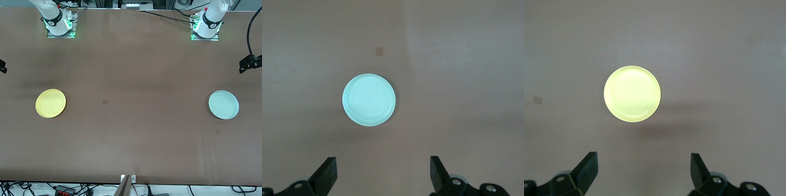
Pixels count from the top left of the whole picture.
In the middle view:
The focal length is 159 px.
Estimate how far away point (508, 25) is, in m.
0.527
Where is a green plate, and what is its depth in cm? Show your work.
Location: (369, 100)
Edges: (350, 81), (387, 118)
Size in pixels = sqrt((387 - 350)^2 + (118 - 81)^2) = 52 px
True size: about 18.7 cm
Depth = focal length * true size / size in pixels = 159 * 18.7 / 52 = 57.2 cm
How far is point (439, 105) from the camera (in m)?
0.566
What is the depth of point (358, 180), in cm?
60.8
